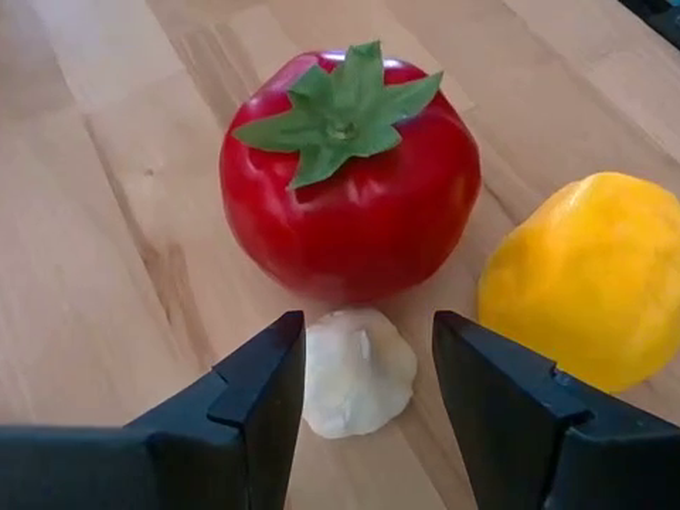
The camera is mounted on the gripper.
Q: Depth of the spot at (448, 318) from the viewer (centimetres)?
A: 10.2 cm.
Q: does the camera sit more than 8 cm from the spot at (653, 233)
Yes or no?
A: Yes.
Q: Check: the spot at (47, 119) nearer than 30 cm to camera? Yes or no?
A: Yes.
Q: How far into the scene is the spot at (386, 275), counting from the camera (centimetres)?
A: Estimated at 11.2 cm.
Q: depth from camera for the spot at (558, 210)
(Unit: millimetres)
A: Close to 117 mm.
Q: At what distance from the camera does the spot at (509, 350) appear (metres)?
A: That's 0.082 m.
